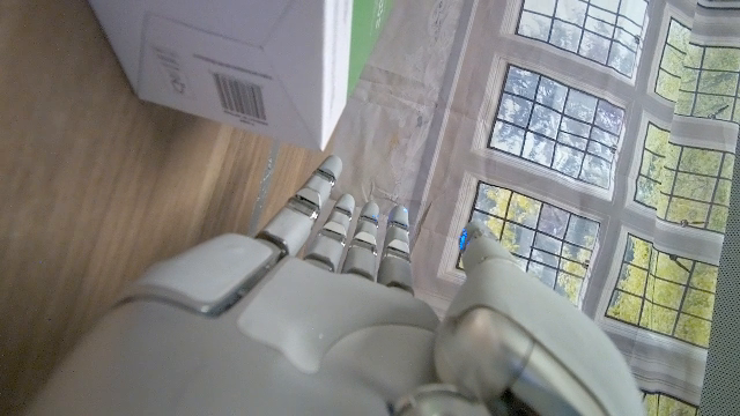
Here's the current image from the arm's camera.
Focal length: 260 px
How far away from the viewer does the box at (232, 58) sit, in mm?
Close to 82 millimetres.
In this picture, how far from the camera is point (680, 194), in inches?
Estimated at 22.7 inches.
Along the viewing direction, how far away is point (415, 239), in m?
About 0.492 metres.
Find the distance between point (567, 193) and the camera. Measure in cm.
Its depth is about 51.6 centimetres.
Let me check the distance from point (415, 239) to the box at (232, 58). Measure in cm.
My estimate is 43.7 centimetres.
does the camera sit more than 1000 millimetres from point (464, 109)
No.
